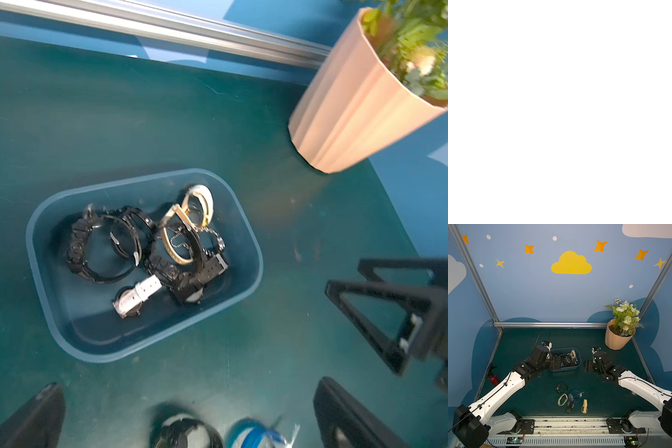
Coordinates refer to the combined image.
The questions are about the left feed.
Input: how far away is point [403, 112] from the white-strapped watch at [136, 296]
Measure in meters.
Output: They're about 0.433 meters apart.
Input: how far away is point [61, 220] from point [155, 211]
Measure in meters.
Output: They're about 0.115 meters apart.
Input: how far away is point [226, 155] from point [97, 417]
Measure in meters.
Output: They're about 0.379 meters apart.
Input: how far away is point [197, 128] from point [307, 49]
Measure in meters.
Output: They're about 0.283 meters apart.
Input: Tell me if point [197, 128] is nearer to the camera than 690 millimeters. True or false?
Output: True
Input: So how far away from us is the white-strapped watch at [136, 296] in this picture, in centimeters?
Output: Its depth is about 23.4 centimeters.
